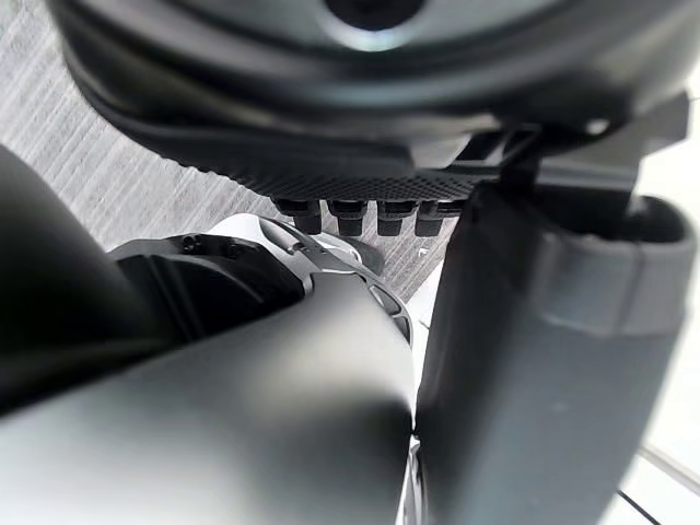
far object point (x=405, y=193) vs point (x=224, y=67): Point (x=405, y=193)
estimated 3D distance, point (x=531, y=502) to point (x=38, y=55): 0.806m
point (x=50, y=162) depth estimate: 0.530m
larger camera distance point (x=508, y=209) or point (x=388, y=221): Point (x=388, y=221)
